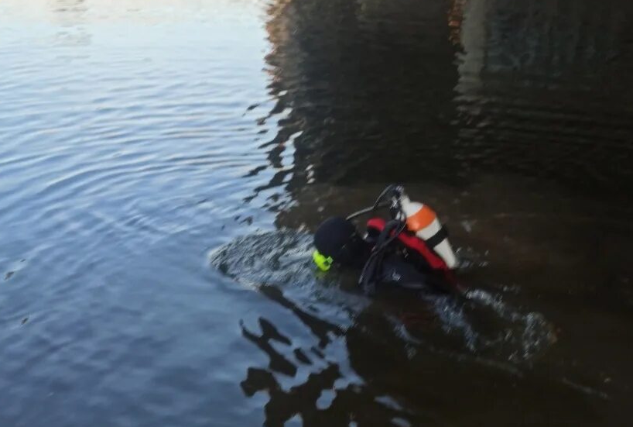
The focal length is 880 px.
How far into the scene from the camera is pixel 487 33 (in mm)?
20717

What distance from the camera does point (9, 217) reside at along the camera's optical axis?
9114 mm

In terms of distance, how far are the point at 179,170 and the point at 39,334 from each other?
415 centimetres

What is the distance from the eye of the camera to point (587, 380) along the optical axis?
634 centimetres

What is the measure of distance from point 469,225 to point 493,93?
651cm

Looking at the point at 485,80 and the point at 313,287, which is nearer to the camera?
the point at 313,287

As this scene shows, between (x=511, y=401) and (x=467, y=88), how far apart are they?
33.4ft

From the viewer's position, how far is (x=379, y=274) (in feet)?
24.5

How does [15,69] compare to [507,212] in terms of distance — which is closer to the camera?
[507,212]

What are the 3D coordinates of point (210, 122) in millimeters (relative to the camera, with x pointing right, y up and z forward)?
(-1518, 1297, 12867)

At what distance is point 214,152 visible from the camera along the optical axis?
11516 mm

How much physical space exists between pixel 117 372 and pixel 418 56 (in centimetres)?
1279

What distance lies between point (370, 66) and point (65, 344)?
11.2m

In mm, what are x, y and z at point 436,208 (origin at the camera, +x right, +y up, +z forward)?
(1361, 62, 9891)

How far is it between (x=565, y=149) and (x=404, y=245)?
5601 mm

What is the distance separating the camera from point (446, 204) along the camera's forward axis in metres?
10.0

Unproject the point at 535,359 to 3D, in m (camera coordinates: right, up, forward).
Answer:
(1.67, -1.12, 6.62)

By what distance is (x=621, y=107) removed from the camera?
14544mm

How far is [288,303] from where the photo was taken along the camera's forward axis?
294 inches

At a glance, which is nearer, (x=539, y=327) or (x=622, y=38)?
(x=539, y=327)

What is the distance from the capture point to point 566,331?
705 centimetres

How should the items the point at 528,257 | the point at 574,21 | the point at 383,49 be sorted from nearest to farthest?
1. the point at 528,257
2. the point at 383,49
3. the point at 574,21

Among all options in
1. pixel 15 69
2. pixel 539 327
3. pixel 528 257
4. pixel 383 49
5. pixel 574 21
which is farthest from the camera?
pixel 574 21
